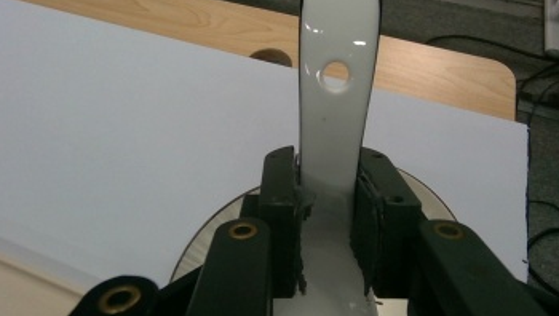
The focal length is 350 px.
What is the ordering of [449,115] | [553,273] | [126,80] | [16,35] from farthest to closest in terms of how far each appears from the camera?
1. [553,273]
2. [16,35]
3. [126,80]
4. [449,115]

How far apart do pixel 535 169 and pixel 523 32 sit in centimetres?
60.5

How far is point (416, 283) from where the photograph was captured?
73 millimetres

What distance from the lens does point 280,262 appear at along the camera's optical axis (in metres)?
0.08

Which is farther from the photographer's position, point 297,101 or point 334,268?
point 297,101

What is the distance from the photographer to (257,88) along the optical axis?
1.065ft

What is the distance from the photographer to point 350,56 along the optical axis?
3.22 inches

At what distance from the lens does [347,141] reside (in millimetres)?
89

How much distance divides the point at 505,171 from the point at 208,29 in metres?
0.33

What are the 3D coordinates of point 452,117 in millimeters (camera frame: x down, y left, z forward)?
(-35, -150, 294)

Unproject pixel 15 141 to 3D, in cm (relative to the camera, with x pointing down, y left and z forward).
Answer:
(-1.5, 22.7, 30.6)

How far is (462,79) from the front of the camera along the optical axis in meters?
0.35

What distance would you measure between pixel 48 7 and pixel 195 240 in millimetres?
394

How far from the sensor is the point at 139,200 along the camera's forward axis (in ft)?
0.90

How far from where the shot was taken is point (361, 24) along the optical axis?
0.261 feet

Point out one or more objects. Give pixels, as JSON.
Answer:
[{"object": "white spoon", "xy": [336, 83]}]

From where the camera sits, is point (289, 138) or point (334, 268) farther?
point (289, 138)

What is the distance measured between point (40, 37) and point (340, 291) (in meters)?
0.42
